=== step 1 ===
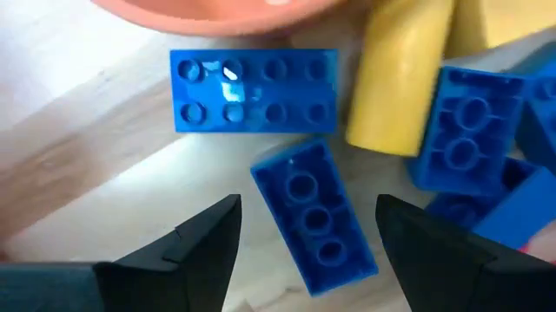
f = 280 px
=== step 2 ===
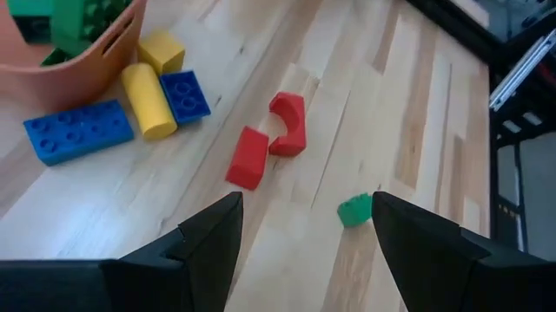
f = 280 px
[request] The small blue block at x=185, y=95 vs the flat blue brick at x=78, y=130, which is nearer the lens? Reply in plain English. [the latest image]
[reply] The flat blue brick is closest.
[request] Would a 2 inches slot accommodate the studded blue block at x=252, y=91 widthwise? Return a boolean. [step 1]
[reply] True
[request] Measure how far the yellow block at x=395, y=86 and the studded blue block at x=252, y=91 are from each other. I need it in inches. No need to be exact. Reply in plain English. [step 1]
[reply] My estimate is 2 inches.
